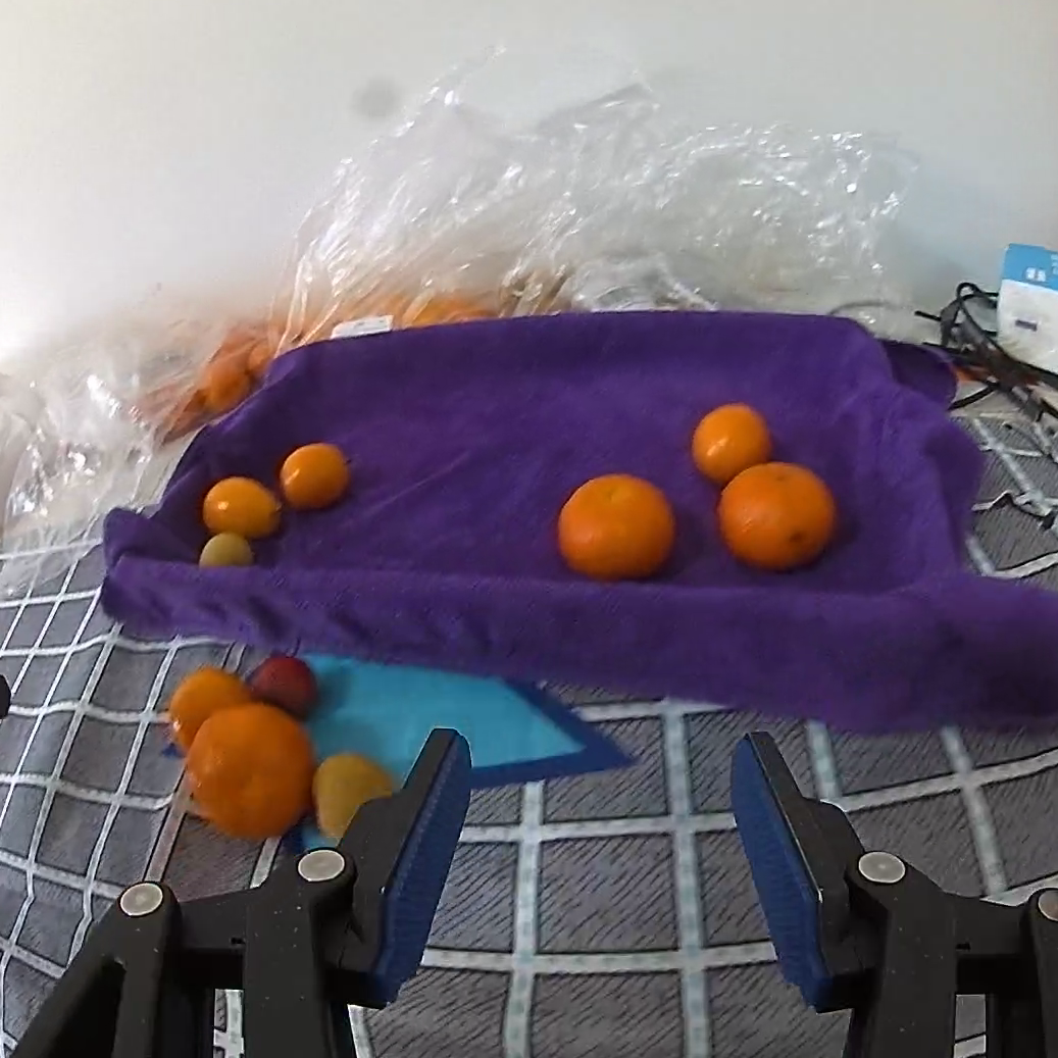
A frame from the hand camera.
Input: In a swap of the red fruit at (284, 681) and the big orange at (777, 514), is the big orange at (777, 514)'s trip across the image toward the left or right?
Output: Left
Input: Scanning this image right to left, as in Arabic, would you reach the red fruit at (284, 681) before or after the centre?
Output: After
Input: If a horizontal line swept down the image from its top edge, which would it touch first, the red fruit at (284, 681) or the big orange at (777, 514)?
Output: The big orange
